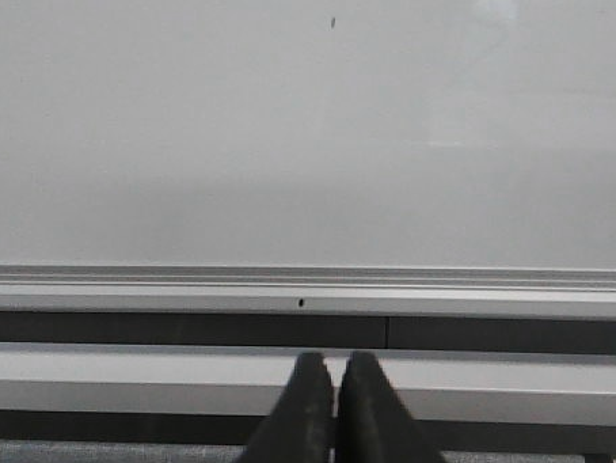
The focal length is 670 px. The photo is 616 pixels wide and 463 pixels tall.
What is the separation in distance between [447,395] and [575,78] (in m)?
0.13

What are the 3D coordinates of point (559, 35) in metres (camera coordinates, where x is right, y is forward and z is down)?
(0.065, 0.169, -0.050)

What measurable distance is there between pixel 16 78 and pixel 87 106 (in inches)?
0.77

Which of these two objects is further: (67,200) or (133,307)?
(133,307)

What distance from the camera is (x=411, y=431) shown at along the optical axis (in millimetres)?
86

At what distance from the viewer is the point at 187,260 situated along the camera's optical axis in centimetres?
22.7

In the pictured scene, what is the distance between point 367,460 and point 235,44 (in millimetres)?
127

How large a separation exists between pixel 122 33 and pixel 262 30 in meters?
0.04

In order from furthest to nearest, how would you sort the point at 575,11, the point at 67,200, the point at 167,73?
the point at 67,200 → the point at 167,73 → the point at 575,11

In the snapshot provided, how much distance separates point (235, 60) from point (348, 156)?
0.04m

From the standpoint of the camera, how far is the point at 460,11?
0.550 feet

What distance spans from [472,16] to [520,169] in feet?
0.16

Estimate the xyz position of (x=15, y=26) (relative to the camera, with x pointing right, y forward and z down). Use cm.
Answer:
(-7.7, 18.0, -5.4)

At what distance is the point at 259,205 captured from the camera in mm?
210

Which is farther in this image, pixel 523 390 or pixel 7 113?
pixel 523 390

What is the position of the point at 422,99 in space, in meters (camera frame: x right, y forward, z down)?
(0.032, 0.183, -0.037)

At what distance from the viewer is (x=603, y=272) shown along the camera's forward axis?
0.22m

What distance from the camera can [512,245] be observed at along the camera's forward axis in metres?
0.21

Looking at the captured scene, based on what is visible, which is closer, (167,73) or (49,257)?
(167,73)

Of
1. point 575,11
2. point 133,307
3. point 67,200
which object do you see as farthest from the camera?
point 133,307

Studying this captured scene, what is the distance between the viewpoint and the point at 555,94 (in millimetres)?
179

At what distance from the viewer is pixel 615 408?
25.2 centimetres

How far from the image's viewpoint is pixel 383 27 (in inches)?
6.77
